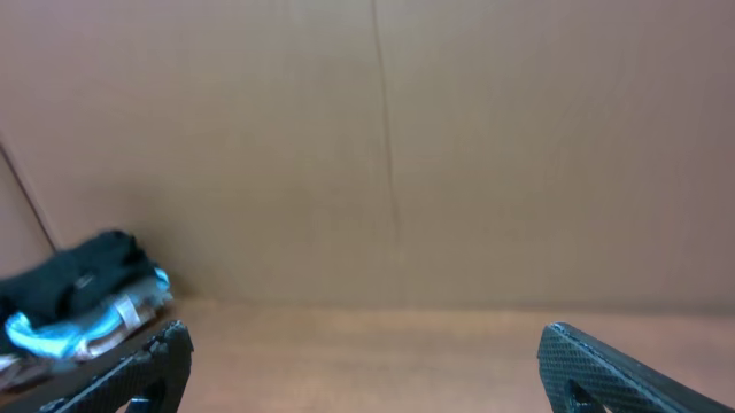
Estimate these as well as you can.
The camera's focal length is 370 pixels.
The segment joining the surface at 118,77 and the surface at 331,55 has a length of 41 cm.
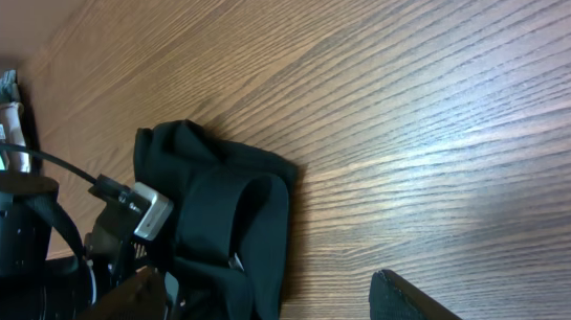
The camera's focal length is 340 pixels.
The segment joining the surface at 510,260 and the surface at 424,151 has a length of 10 cm.
